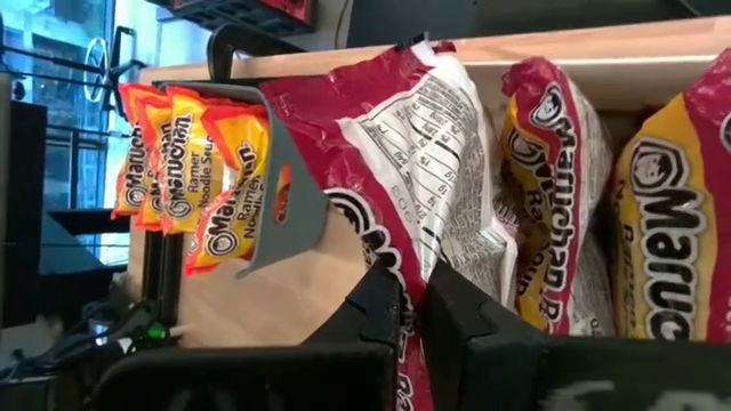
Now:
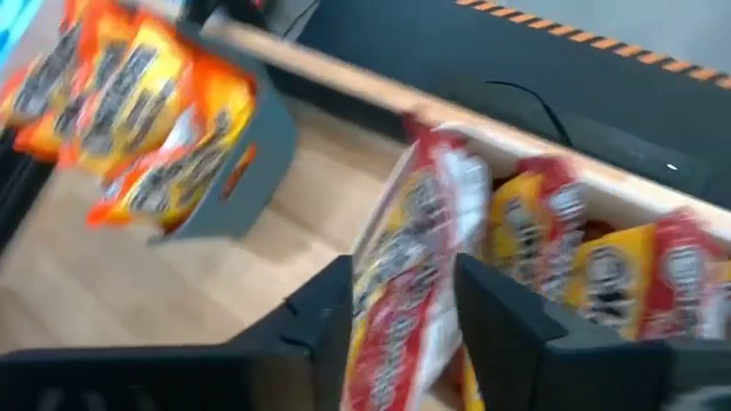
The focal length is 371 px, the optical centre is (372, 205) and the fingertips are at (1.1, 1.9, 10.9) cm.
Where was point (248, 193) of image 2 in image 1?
[303, 207]
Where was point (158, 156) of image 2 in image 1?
[214, 204]
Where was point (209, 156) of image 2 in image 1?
[251, 188]
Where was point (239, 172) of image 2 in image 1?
[283, 193]
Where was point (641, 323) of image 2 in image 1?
[720, 225]
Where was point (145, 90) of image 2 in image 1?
[193, 153]
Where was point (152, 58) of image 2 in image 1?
[189, 123]
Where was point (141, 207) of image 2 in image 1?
[217, 248]
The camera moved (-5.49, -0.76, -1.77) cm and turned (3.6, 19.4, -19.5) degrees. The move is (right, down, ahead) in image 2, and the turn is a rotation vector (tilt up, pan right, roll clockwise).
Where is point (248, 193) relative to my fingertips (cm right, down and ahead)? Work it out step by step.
In image 1: (303, 207)
Lens distortion: small
Corrected for the turn = (303, 207) rotated by (-3.6, -19.4, 19.5) degrees = (161, 182)
Disparity in x = 161 - 248 = -87 px
Pixels from centre = 161 - 372 = -211 px
Depth = (focal length · move right - pixels from centre · move ahead) / disparity = (371 · (-5.49) - (-211) · (-1.77)) / (-87) = (-2036.79 - 373.47) / (-87) = -2410.26 / (-87) = 27.7 cm
Right of the camera = (x - centre x) · depth / focal length = (248 - 372) · 27.7 / 371 = -9.3 cm
Down from the camera = (y - centre y) · depth / focal length = (193 - 205) · 27.7 / 371 = -0.9 cm
From the fingertips = (right, down, depth) - fingertips = (-9.3, -0.9, 27.7) - (1.1, 1.9, 10.9) = (-10.4, -2.8, 16.8) cm
Would closing now pinch that exact spot? no
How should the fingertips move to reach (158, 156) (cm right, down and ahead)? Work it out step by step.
In image 1: (214, 204)
Lens distortion: small
Corrected for the turn = (214, 204) rotated by (-3.6, -19.4, 19.5) degrees = (45, 140)
Disparity in x = 45 - 158 = -113 px
Pixels from centre = 45 - 372 = -327 px
Depth = (focal length · move right - pixels from centre · move ahead) / disparity = (371 · (-5.49) - (-327) · (-1.77)) / (-113) = (-2036.79 - 578.79) / (-113) = -2615.58 / (-113) = 23.1 cm
Right of the camera = (x - centre x) · depth / focal length = (158 - 372) · 23.1 / 371 = -13.3 cm
Down from the camera = (y - centre y) · depth / focal length = (156 - 205) · 23.1 / 371 = -3.1 cm
From the fingertips = (right, down, depth) - fingertips = (-13.3, -3.1, 23.1) - (1.1, 1.9, 10.9) = (-14.4, -5.0, 12.2) cm
Would closing now pinch that exact spot? no
